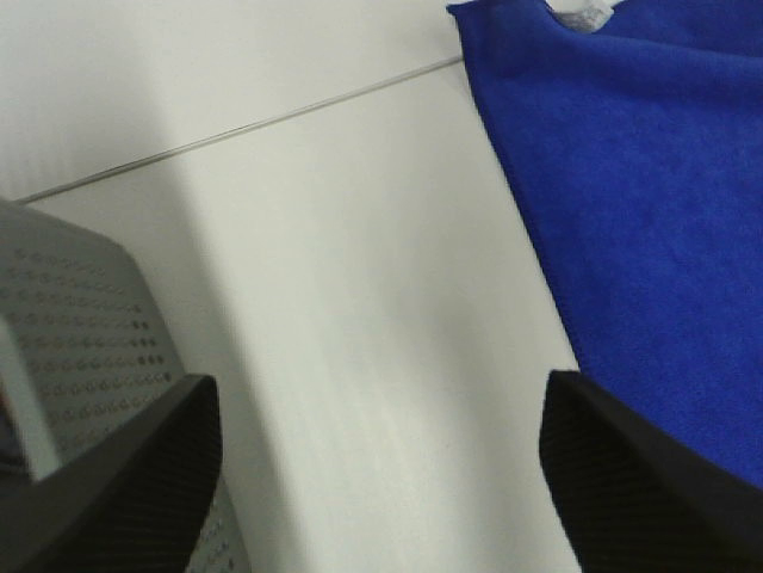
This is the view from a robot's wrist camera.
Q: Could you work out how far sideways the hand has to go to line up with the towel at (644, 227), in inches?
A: right 6.1 inches
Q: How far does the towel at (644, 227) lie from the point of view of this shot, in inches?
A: 13.4 inches
